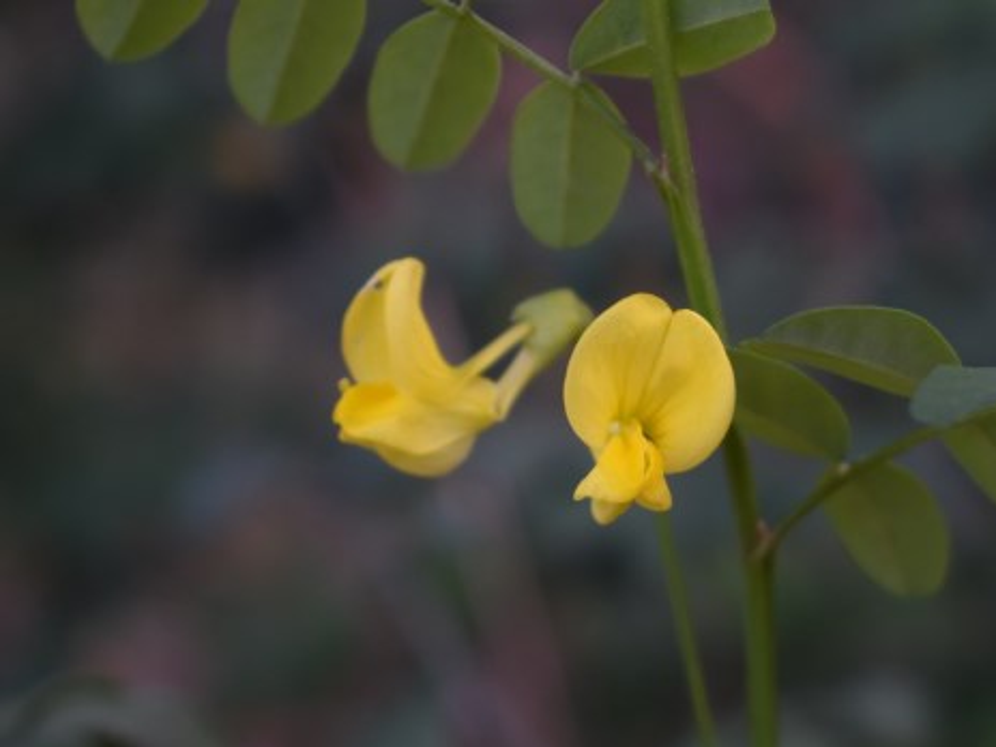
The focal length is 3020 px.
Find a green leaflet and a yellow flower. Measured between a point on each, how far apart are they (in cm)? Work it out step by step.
Green leaflet: pixel (861, 346), depth: about 26.7 cm
Yellow flower: pixel (419, 374), depth: about 27.9 cm
Gap across the image: about 4.0 cm
Depth gap = 27.9 - 26.7 = 1.2 cm
Straight-line distance = sqrt(gap across the image^2 + depth gap^2) = sqrt(4.0^2 + 1.2^2) = 4.2 cm
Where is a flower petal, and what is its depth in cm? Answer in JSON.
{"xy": [687, 393], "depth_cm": 25.7}
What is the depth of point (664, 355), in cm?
25.8
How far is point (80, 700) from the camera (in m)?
0.339
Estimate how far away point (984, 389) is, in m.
0.250
